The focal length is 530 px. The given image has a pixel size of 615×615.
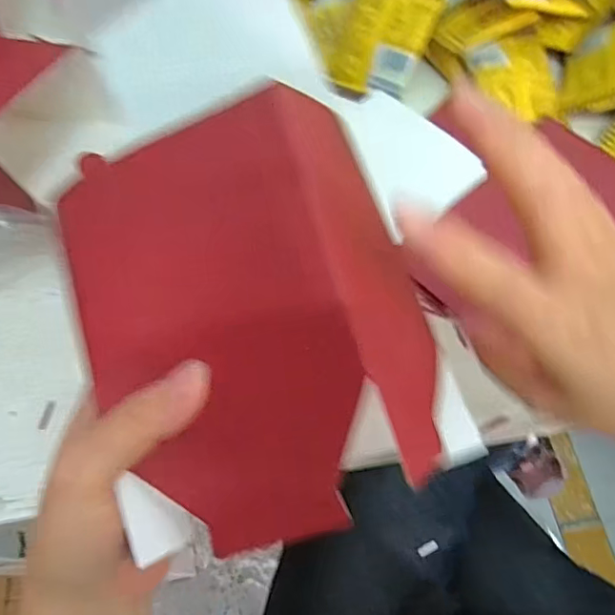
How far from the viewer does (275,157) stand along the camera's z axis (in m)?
0.182

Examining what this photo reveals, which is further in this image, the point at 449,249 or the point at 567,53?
the point at 567,53

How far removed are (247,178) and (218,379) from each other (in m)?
0.071

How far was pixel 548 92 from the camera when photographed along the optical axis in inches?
15.47

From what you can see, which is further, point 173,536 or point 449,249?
point 173,536

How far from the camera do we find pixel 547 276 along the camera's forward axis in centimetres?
17.9

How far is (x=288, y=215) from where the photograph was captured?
0.599 ft

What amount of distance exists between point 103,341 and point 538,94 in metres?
0.354

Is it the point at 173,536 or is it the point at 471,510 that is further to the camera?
the point at 471,510

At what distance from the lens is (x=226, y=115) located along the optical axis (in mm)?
187

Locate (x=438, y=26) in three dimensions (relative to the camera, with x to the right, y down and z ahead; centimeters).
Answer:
(9.9, -21.2, 41.5)

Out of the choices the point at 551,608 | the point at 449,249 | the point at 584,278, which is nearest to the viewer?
the point at 449,249

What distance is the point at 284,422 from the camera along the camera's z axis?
188 millimetres

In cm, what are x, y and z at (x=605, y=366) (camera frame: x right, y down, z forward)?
(10.5, 2.1, 18.2)

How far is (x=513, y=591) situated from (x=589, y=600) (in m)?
0.065

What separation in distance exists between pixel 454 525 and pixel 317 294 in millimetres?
301

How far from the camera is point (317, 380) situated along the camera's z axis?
0.599ft

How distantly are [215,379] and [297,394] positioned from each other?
0.102 feet

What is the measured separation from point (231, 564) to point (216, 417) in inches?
34.00

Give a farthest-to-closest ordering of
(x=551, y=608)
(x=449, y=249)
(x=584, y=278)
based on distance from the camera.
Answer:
(x=551, y=608), (x=584, y=278), (x=449, y=249)

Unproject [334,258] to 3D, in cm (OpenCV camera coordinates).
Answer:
(0.9, -1.6, 17.8)

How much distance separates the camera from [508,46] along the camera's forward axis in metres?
0.411

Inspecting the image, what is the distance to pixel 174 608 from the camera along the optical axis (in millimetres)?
891
